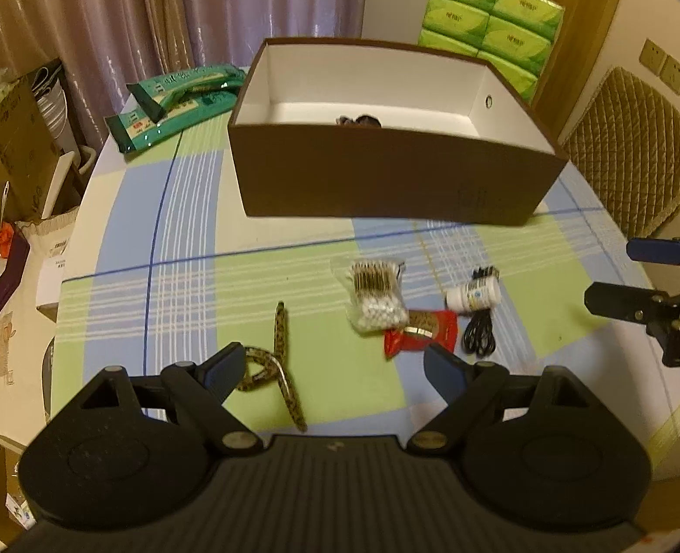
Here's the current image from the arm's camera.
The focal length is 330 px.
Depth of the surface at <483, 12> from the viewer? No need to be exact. Approximately 0.42 metres.
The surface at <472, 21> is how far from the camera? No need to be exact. Approximately 0.44 metres.
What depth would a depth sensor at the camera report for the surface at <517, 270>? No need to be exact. Approximately 0.33 metres.
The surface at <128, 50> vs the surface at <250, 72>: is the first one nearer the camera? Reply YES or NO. NO.
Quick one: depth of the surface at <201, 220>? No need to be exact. Approximately 0.33 metres.
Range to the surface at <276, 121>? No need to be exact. Approximately 0.43 metres.
